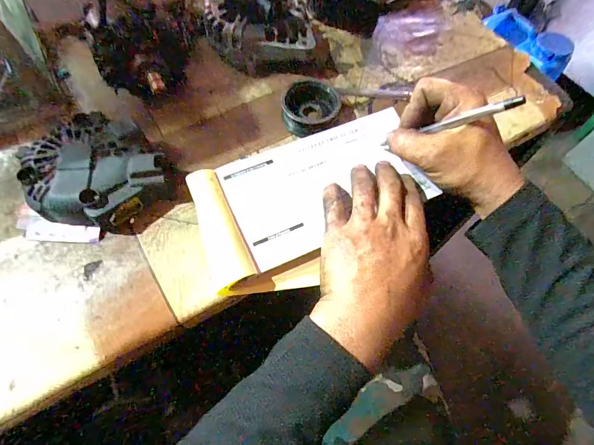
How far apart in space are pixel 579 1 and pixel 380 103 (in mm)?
1417

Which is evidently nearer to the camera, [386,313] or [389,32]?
[386,313]

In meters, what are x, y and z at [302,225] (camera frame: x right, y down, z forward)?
(0.006, 0.003, 0.323)

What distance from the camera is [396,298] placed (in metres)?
0.263

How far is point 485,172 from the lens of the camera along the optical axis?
0.288 meters

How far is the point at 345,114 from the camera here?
0.387m

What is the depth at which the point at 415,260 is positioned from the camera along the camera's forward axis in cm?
27.4

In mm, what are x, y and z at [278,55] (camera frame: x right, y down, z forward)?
(-20, -190, 392)

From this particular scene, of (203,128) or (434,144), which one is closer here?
(434,144)

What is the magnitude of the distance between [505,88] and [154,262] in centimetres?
45.1

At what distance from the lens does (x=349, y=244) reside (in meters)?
0.277

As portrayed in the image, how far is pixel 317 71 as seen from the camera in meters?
0.414

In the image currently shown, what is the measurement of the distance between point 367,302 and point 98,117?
313 mm

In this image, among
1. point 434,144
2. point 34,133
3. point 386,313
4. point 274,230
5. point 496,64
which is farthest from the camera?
point 496,64

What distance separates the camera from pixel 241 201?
326 mm

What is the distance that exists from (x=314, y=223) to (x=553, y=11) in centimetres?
161.2

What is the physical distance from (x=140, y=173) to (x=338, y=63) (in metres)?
0.267

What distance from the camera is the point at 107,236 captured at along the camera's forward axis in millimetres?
317

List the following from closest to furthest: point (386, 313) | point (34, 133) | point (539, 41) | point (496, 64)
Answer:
point (386, 313), point (34, 133), point (496, 64), point (539, 41)

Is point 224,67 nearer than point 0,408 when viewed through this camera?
No

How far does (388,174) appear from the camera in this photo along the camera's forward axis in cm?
31.2

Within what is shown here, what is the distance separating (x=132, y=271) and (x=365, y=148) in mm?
250

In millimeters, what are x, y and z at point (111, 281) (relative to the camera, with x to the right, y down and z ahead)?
(-160, 52, 303)
